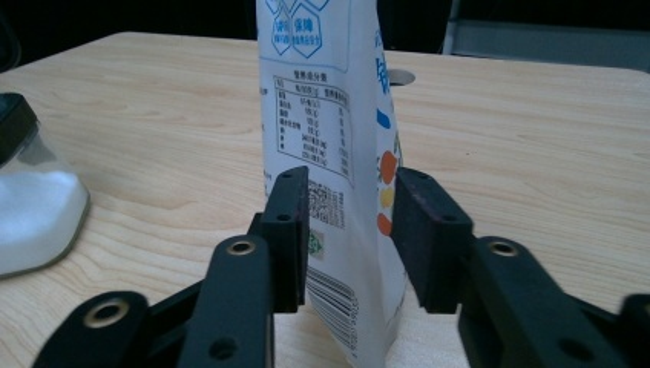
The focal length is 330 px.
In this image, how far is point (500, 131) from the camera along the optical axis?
10.80 inches

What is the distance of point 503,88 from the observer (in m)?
0.33

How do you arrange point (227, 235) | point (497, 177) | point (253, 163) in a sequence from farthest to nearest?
point (253, 163) → point (497, 177) → point (227, 235)

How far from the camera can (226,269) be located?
0.207ft

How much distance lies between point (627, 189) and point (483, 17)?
1.39 meters

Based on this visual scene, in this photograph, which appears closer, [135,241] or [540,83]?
[135,241]

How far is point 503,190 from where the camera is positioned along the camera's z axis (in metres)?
0.22

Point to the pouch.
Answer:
[322, 92]

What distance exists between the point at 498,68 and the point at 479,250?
0.37m

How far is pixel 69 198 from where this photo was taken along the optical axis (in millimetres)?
211

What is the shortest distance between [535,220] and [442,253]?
160mm

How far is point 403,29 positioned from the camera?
59.13 inches

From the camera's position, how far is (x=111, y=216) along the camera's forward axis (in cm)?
22.8

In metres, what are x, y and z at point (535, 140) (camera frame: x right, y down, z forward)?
(0.166, -0.034, 0.261)

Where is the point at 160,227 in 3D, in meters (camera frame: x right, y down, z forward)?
(-0.107, 0.029, 0.216)

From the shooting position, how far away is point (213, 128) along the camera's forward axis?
313mm

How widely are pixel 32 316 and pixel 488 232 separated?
0.824ft

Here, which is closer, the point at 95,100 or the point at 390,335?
the point at 390,335
